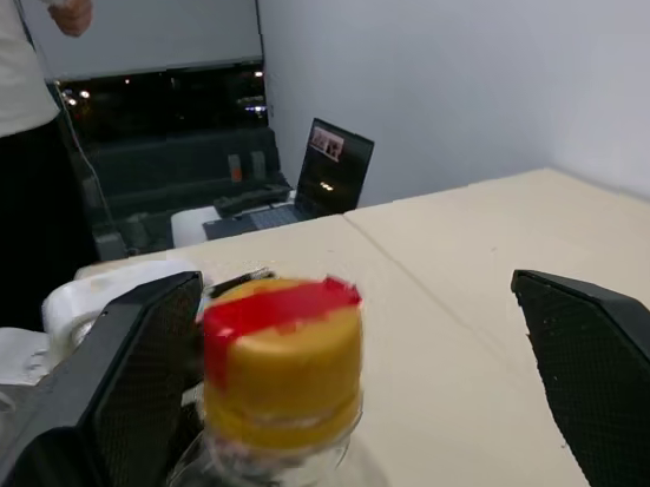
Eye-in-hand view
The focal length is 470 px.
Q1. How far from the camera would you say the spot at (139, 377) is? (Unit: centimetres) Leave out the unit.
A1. 6.8

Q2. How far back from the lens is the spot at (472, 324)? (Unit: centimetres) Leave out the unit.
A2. 41.6

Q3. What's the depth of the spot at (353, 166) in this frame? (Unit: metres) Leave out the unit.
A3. 0.856

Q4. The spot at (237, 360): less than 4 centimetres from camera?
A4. No.

